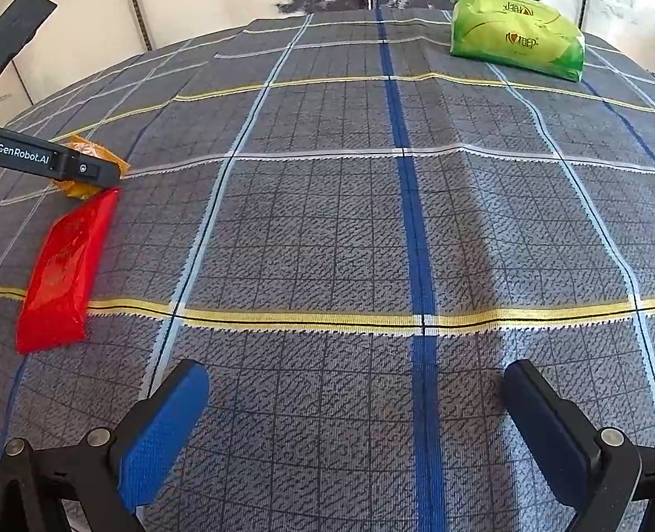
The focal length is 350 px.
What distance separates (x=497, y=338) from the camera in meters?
0.116

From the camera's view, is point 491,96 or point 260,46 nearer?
point 491,96

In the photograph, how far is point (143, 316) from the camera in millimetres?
145

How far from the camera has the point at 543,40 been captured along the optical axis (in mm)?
224

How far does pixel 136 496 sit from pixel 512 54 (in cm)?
37.8

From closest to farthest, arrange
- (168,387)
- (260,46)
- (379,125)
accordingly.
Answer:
1. (168,387)
2. (379,125)
3. (260,46)

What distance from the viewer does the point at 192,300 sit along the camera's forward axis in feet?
0.479

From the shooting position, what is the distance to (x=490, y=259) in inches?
5.37

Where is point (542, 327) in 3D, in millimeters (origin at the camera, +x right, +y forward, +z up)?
(82, 115, -24)

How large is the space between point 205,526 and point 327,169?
0.582 ft

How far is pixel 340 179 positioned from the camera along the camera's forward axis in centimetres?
18.1

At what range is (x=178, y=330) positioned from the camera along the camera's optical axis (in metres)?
0.138

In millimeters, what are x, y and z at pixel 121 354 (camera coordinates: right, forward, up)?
(-93, 134, -40)

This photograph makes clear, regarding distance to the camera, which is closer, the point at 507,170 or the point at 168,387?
the point at 168,387

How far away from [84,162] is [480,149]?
0.796 feet

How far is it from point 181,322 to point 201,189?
8.7cm

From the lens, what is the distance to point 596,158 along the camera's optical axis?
0.172 meters

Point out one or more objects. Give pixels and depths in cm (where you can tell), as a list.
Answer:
- red packet (62, 273): 15.3 cm
- orange packet (94, 152)
